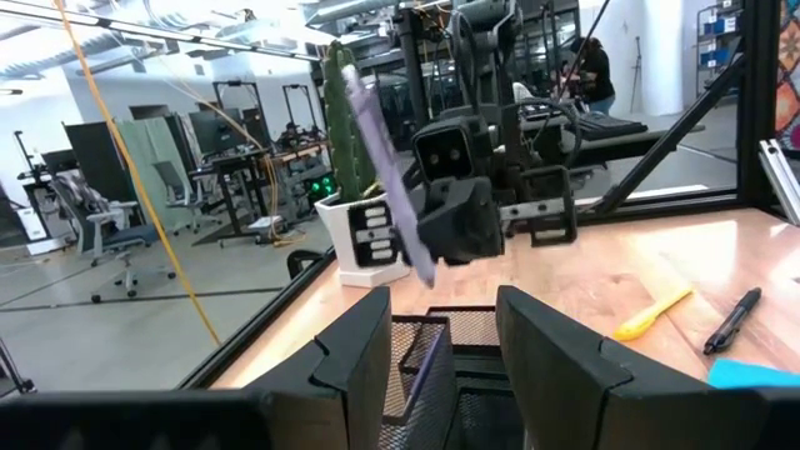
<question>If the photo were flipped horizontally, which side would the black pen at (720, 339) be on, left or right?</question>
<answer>left</answer>
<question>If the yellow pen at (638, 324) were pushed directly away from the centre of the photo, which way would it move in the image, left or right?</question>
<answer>right</answer>
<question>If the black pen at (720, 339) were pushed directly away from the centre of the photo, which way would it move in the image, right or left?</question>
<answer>right</answer>
